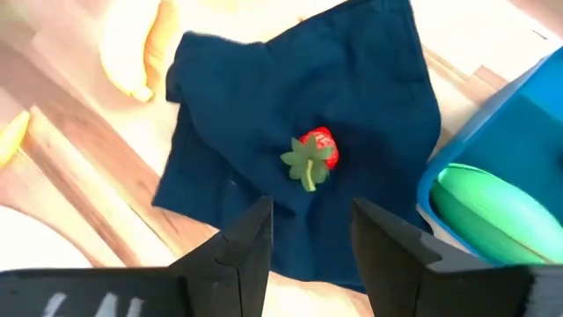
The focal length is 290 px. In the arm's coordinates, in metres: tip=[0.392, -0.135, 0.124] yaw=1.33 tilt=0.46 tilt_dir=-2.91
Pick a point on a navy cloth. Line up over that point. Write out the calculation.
Navy cloth: pixel (299, 132)
Where the gripper would land: (332, 191)
Gap right in the picture: about -0.025 m
Gap up in the picture: about 0.045 m
Picture right, in the arm's axes = (cos(yaw), sin(yaw)) = (cos(1.33), sin(1.33)) = (0.238, 0.971)
Picture up, in the arm's axes = (-sin(yaw), cos(yaw)) = (-0.971, 0.238)
Move = gap right * picture right + gap up * picture up = -0.025 * (0.238, 0.971) + 0.045 * (-0.971, 0.238) = (-0.050, -0.014) m
Target = tip + move = (0.392, -0.135) + (-0.050, -0.014) = (0.342, -0.149) m
Length of the move = sqrt((-0.050)^2 + (-0.014)^2) = 0.052 m
Lined up already (within 0.02 m)? 0.052 >= 0.02, so no
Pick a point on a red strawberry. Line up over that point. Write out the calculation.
Red strawberry: pixel (313, 158)
Where the gripper would land: (332, 191)
Gap right in the picture: about -0.011 m
Gap up in the picture: about 0.025 m
Picture right, in the arm's axes = (cos(yaw), sin(yaw)) = (cos(1.33), sin(1.33)) = (0.238, 0.971)
Picture up, in the arm's axes = (-sin(yaw), cos(yaw)) = (-0.971, 0.238)
Move = gap right * picture right + gap up * picture up = -0.011 * (0.238, 0.971) + 0.025 * (-0.971, 0.238) = (-0.027, -0.005) m
Target = tip + move = (0.392, -0.135) + (-0.027, -0.005) = (0.365, -0.140) m
Length of the move = sqrt((-0.027)^2 + (-0.005)^2) = 0.027 m
Lined up already (within 0.02 m)? 0.027 >= 0.02, so no
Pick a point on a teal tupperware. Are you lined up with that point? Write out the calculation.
Teal tupperware: pixel (509, 132)
Where the gripper would land: (332, 191)
Gap right in the picture: about 0.131 m
Gap up in the picture: about 0.045 m
Picture right, in the arm's axes = (cos(yaw), sin(yaw)) = (cos(1.33), sin(1.33)) = (0.238, 0.971)
Picture up, in the arm's axes = (-sin(yaw), cos(yaw)) = (-0.971, 0.238)
Move = gap right * picture right + gap up * picture up = 0.131 * (0.238, 0.971) + 0.045 * (-0.971, 0.238) = (-0.013, 0.138) m
Target = tip + move = (0.392, -0.135) + (-0.013, 0.138) = (0.379, 0.003) m
Length of the move = sqrt((-0.013)^2 + 0.138^2) = 0.139 m
Lined up (within 0.02 m)? 0.139 >= 0.02, so no
